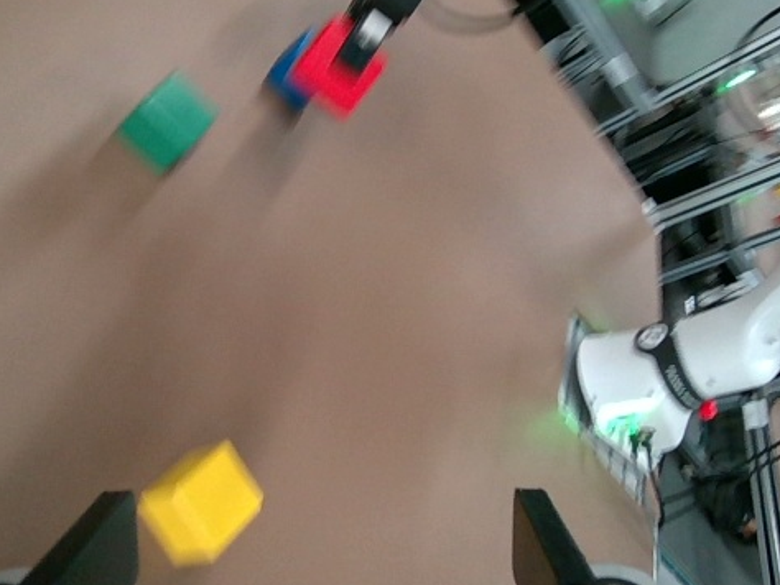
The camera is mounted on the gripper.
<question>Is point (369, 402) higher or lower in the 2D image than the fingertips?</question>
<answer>higher</answer>
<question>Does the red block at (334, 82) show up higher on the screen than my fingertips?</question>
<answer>yes</answer>
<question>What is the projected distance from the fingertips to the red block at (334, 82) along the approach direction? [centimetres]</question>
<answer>35.3</answer>
